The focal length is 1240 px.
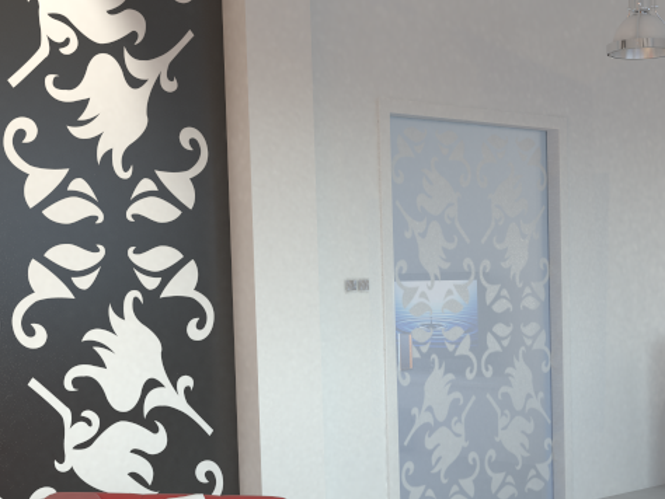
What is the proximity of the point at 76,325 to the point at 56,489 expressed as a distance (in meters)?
0.76

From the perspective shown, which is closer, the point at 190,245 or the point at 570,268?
the point at 190,245

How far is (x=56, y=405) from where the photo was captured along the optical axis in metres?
5.87

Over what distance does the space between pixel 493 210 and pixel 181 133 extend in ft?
7.53

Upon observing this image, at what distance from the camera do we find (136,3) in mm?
6212

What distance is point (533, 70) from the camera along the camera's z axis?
7927 millimetres

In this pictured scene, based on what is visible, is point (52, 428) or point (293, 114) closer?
point (52, 428)

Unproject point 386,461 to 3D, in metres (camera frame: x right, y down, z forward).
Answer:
(0.31, 1.22, 7.07)

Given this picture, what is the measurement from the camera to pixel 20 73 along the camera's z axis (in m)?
5.84

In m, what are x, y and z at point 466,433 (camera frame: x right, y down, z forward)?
(0.82, 1.14, 7.59)

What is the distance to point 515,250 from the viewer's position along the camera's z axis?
7.91 metres

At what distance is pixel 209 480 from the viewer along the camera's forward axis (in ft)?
20.8

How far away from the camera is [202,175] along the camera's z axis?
21.0 ft

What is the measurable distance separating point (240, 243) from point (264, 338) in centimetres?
50

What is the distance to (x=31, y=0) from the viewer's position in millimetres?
5888

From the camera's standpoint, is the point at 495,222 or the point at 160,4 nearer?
the point at 160,4

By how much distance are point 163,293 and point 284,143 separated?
982 mm

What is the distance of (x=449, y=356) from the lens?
7525 millimetres

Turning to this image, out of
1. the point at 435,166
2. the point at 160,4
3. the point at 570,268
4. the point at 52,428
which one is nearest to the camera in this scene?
the point at 52,428

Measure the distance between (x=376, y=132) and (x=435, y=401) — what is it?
1.65 metres

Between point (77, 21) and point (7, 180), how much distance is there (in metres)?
0.83

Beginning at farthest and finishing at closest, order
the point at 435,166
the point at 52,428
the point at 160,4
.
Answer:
the point at 435,166 → the point at 160,4 → the point at 52,428

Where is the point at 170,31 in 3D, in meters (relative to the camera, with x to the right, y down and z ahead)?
(-0.78, -1.05, 6.32)
